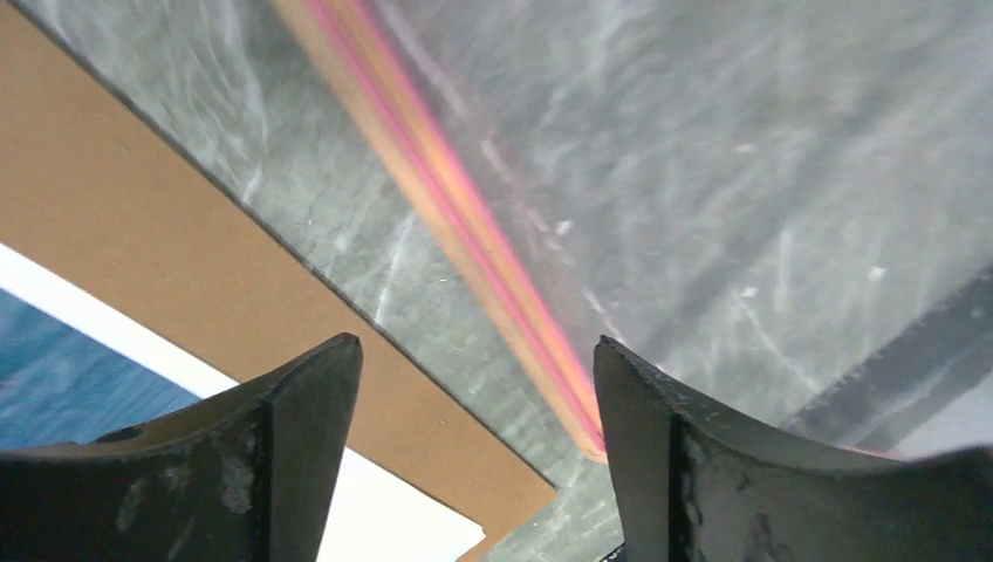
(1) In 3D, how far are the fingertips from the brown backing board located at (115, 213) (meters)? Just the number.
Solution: 0.165
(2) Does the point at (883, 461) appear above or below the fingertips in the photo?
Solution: below
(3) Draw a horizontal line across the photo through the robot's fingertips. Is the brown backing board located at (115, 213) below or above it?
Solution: above
